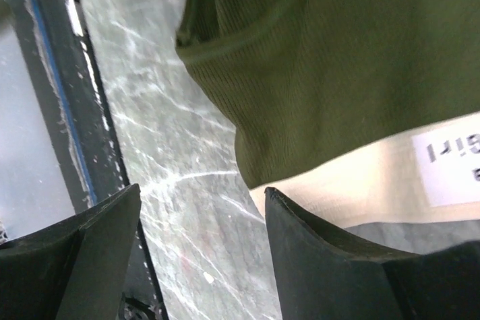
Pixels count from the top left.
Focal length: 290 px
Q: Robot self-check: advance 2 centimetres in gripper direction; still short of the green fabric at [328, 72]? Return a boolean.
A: true
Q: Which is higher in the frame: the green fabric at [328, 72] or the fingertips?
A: In the frame, the green fabric at [328, 72] appears higher than the fingertips.
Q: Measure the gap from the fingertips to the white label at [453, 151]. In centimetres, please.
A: I estimate 11.0 centimetres.
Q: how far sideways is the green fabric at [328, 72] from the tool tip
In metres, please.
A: Around 0.059 metres right.
